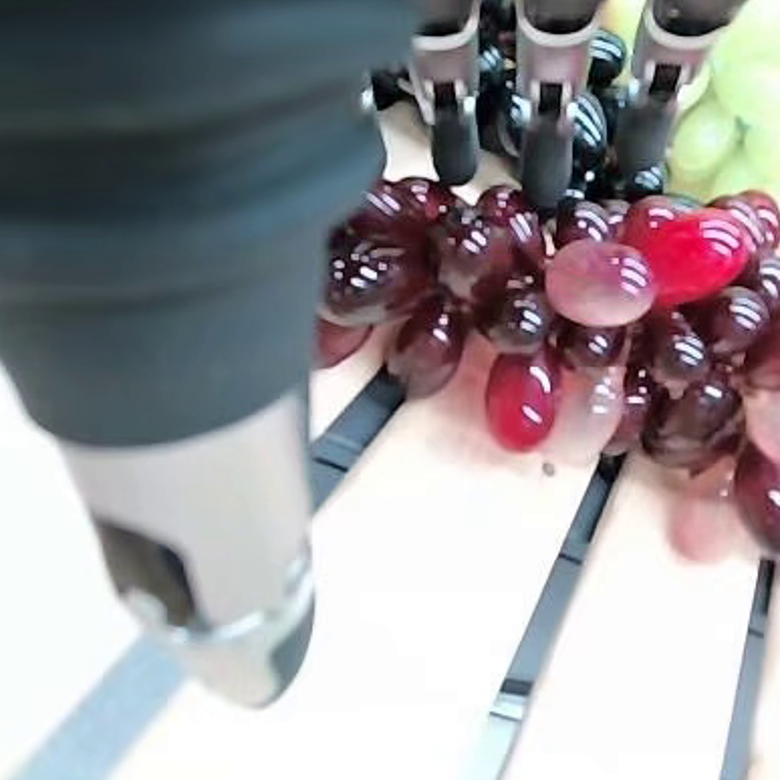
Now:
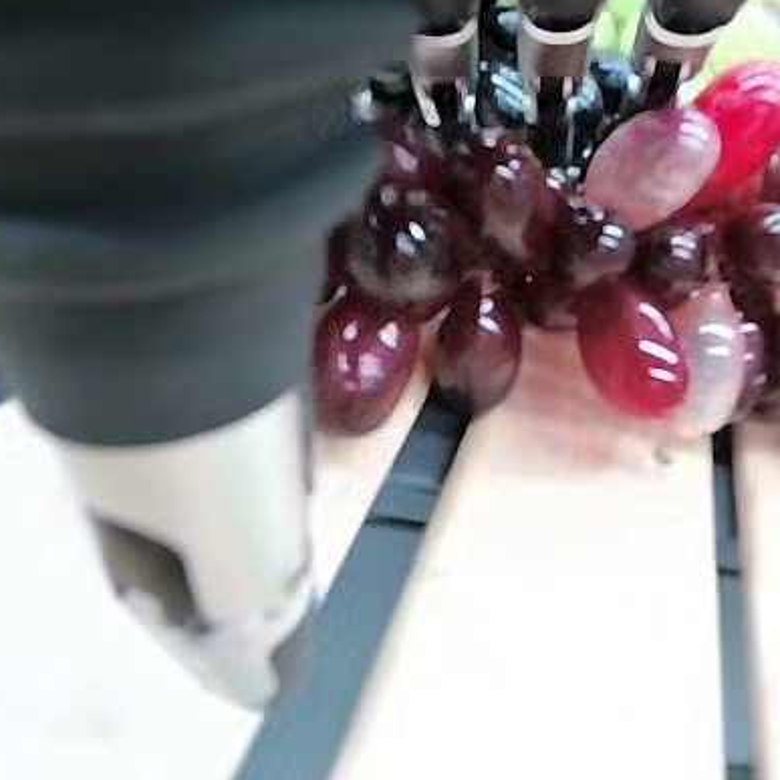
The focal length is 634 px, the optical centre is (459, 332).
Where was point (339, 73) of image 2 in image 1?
on the gripper
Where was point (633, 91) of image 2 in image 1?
moved
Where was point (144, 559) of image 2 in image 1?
on the gripper
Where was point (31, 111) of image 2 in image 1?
on the gripper
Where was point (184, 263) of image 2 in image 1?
on the gripper
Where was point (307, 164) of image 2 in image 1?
on the gripper
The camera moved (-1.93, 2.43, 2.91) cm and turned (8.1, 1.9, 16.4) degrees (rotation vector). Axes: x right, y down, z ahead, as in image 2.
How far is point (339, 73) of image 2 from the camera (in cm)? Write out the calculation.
Match in image 1: it moves with the camera, so can't triangulate
Estimated depth: about 5.2 cm
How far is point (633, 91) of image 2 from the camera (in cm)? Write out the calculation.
Match in image 1: it moved, so can't triangulate
Estimated depth: about 15.8 cm
